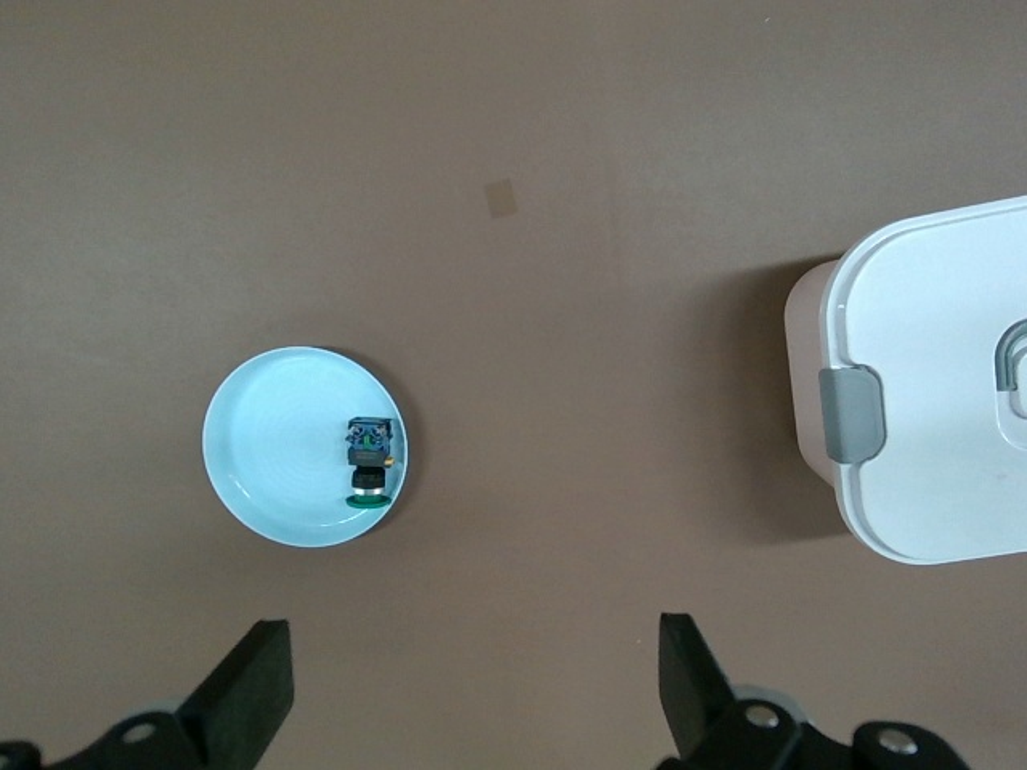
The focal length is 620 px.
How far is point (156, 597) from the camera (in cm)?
59.6
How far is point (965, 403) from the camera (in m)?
0.394
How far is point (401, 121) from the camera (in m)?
0.526
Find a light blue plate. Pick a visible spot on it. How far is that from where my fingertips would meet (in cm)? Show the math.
Where the fingertips would meet: pixel (479, 627), depth ≈ 16.4 cm
Light blue plate: pixel (280, 413), depth ≈ 56.6 cm
Ahead = object depth - fingertip depth = 56.6 - 16.4 = 40.2 cm
Right of the fingertips ≈ -20.7 cm
Down from the fingertips ≈ -4.3 cm
Total distance = √(ahead² + right² + down²) = √(40.2² + (-20.7)² + (-4.3)²) = 45.4 cm
